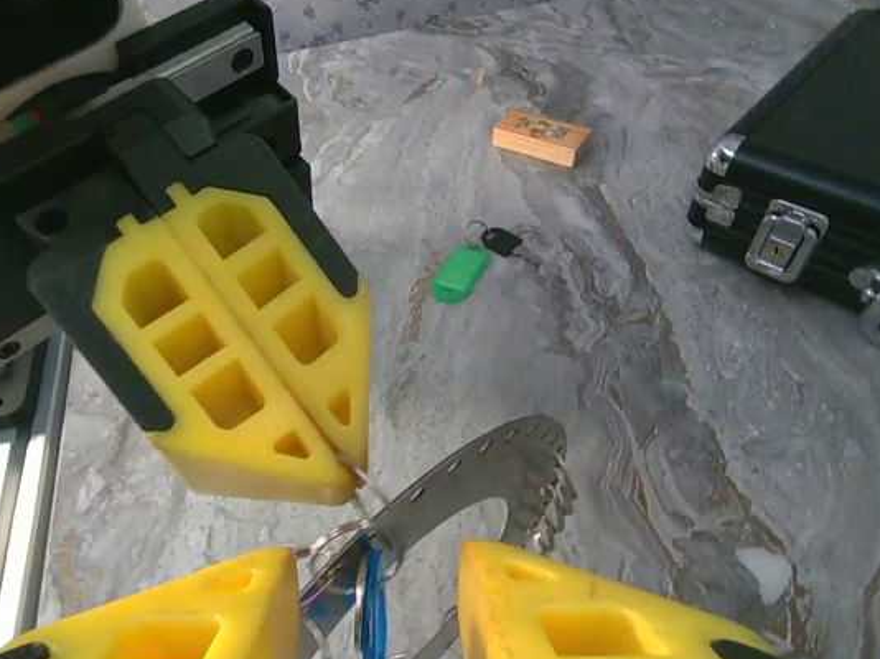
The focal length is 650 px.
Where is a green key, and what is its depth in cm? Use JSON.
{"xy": [462, 269], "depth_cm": 37.1}
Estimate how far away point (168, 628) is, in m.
0.072
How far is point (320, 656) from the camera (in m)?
0.242
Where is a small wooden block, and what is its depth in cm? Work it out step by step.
Position in the image: (542, 137)
Edge pixels: (499, 125), (583, 148)
Apparent size = sqrt((583 - 499)**2 + (148 - 125)**2) = 87 px
True size ~ 6.0 cm
Depth = focal length * true size / apparent size = 650 * 6.0 / 87 = 44.8 cm
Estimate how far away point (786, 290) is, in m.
0.339
